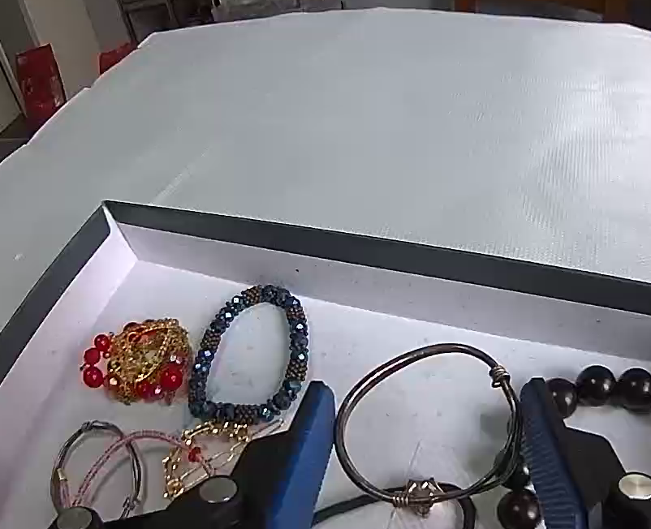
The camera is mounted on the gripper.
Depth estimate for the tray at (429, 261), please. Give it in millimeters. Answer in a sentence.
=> Along the camera's viewing axis, the tray at (429, 261) is 171 mm out.
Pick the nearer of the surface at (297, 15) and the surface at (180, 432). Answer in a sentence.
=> Comparing how far the surface at (297, 15) and the surface at (180, 432) are from the camera, the nearer is the surface at (180, 432).
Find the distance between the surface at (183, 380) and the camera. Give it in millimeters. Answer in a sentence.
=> Measured from the camera, the surface at (183, 380) is 197 mm away.
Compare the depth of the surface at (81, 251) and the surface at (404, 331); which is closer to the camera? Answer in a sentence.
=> Comparing the surface at (81, 251) with the surface at (404, 331), the nearer to the camera is the surface at (404, 331).
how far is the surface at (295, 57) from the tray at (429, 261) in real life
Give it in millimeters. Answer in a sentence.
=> Going straight from the tray at (429, 261) to the surface at (295, 57) covers 304 mm.
